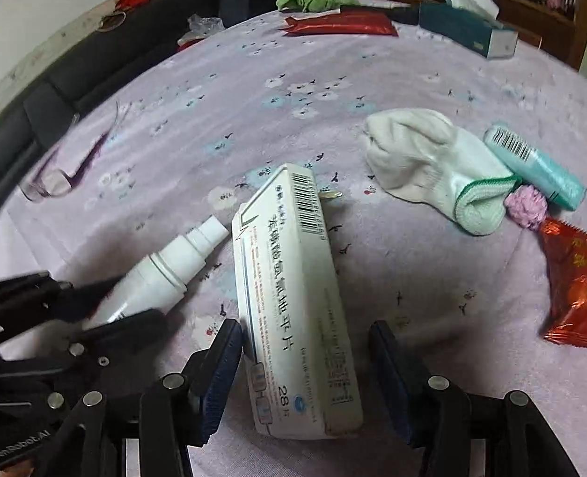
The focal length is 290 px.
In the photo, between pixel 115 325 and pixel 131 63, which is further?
pixel 131 63

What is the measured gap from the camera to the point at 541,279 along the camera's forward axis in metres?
0.117

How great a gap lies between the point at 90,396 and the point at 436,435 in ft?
0.318

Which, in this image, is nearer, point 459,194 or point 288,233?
point 288,233

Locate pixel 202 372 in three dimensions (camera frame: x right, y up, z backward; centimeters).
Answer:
(-2.9, -4.2, -8.1)

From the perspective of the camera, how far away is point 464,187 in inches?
5.29

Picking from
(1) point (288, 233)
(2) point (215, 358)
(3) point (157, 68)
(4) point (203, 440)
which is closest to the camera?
(4) point (203, 440)

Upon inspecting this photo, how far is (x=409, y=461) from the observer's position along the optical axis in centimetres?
8.6

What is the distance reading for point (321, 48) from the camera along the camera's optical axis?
0.311m

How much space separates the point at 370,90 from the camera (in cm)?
23.6

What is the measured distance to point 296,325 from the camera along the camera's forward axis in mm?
93

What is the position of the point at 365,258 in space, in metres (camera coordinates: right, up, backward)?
(0.037, -0.010, -0.144)

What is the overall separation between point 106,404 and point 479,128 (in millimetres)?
283

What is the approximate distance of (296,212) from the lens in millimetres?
112

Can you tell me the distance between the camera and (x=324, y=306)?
3.68 inches

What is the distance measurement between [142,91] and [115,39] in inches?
37.42

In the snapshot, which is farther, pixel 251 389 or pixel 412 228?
pixel 412 228

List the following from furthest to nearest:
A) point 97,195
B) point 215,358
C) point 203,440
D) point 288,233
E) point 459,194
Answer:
point 97,195
point 459,194
point 288,233
point 215,358
point 203,440

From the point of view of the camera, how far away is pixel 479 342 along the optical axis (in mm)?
109

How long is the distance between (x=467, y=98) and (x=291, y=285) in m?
0.257

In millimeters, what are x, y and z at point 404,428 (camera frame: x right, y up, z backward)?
(31, -53, -64)

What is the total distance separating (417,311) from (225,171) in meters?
0.155

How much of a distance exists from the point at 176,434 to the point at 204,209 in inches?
5.76
